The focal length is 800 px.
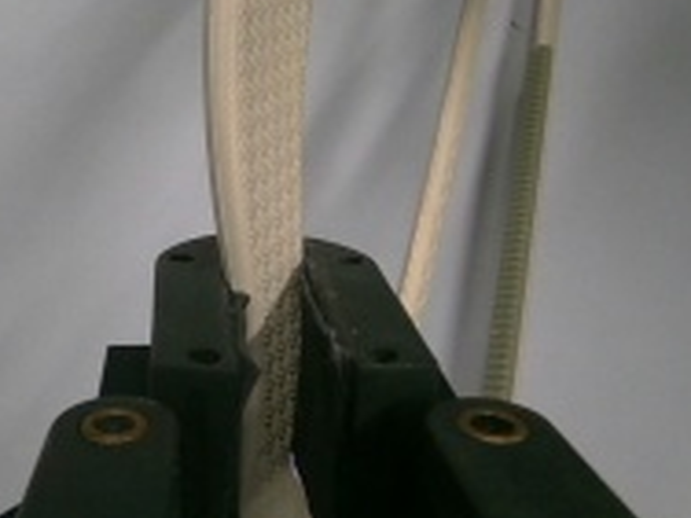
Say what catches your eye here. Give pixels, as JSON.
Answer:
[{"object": "hanger", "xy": [262, 90]}]

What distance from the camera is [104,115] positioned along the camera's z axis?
17.8cm

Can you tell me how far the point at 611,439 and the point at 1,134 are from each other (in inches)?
6.04

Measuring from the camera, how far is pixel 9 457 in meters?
0.14

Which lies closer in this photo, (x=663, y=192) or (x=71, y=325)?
(x=71, y=325)

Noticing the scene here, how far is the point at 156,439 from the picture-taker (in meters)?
0.07

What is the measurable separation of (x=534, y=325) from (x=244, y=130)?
0.13 metres

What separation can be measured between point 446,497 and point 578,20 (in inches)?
8.40

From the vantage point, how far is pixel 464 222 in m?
0.20

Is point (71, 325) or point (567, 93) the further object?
point (567, 93)

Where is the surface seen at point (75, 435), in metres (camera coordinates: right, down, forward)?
(-0.024, 0.016, 0.069)

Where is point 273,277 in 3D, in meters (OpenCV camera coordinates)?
(-0.009, 0.002, 0.099)

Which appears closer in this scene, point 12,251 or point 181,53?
point 12,251

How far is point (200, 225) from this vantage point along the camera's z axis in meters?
0.17

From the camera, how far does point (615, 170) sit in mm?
232

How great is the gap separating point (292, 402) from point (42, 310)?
75 mm

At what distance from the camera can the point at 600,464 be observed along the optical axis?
188mm

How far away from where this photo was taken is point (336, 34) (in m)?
0.22
